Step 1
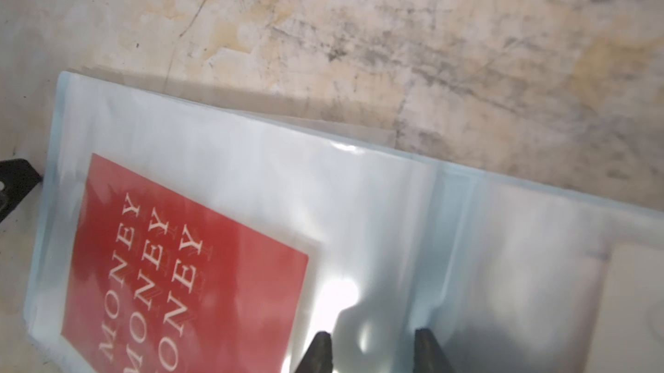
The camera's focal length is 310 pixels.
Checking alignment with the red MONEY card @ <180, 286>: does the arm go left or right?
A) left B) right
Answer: A
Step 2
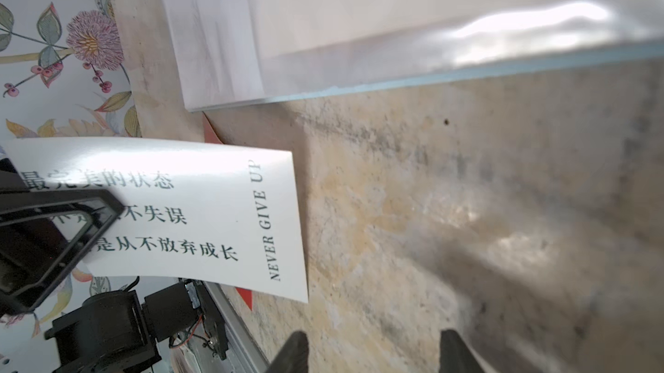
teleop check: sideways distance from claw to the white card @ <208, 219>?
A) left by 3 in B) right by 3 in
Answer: A
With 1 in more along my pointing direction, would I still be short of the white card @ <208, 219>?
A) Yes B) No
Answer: A
